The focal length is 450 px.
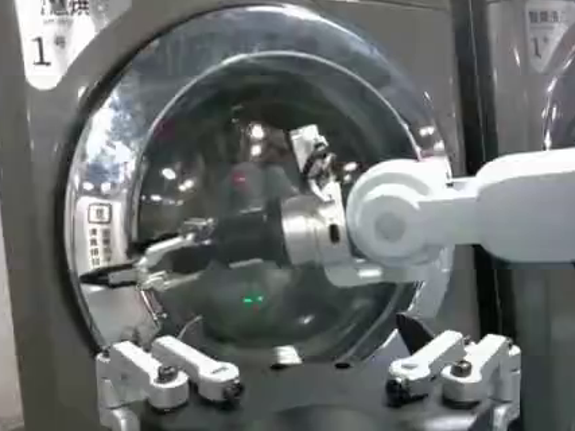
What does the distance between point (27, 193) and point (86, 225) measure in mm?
75

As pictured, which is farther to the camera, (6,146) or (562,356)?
(562,356)

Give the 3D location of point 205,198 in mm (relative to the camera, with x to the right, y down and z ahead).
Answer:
(-111, -23, 602)

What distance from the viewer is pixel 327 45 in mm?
599

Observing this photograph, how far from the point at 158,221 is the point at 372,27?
1.372 feet

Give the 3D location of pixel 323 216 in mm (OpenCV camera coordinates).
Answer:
(32, 1, 396)

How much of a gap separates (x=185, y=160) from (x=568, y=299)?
0.696 metres

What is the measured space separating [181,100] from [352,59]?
241 mm

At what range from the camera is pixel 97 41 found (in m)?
0.506

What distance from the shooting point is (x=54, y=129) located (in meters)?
0.492

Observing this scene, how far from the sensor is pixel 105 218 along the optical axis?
0.503 m

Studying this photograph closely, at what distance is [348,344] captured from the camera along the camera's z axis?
2.078ft

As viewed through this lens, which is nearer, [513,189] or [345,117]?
[513,189]

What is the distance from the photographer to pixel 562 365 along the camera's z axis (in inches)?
30.41

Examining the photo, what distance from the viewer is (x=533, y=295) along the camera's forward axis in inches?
30.19

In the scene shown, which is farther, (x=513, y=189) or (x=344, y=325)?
(x=344, y=325)

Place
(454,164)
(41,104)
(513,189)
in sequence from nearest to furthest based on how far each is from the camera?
(513,189)
(41,104)
(454,164)

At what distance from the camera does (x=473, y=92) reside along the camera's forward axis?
76.1 cm

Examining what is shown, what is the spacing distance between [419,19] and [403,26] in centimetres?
3.7

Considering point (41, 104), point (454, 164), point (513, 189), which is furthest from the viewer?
point (454, 164)

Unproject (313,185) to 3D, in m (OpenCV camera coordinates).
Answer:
(0.023, -0.028, 0.406)

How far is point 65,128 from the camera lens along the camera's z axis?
495mm

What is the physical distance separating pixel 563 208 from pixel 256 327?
1.365 ft
